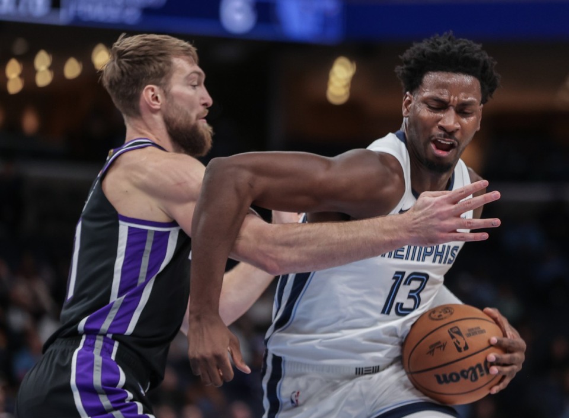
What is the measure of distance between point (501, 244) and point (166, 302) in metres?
11.6

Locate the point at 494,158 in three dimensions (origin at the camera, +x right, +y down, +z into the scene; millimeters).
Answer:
(4229, -1023, 15953)

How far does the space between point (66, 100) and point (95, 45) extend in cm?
116

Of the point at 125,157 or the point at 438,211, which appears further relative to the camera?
the point at 125,157

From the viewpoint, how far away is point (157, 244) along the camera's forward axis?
126 inches

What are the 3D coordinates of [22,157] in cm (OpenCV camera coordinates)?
(-443, -87, 1334)

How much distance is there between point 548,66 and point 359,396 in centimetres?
1349

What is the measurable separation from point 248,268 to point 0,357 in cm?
577

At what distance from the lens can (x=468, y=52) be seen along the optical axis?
341 cm

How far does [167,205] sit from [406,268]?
41.8 inches

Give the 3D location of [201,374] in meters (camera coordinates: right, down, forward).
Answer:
(-0.31, 0.61, 2.92)

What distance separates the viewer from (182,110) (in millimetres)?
3562

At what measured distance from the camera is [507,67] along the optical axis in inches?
616

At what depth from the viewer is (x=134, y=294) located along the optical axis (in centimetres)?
314

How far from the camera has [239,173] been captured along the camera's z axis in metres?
2.93

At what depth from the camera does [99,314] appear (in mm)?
3107

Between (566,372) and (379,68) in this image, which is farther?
(379,68)

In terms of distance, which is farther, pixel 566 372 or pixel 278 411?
pixel 566 372

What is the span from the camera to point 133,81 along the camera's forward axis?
3.55m

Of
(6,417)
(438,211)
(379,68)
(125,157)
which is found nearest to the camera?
(438,211)

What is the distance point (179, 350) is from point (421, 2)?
20.0ft

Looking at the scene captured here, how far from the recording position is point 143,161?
10.7 ft

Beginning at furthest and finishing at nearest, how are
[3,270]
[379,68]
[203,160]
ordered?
[379,68] → [203,160] → [3,270]
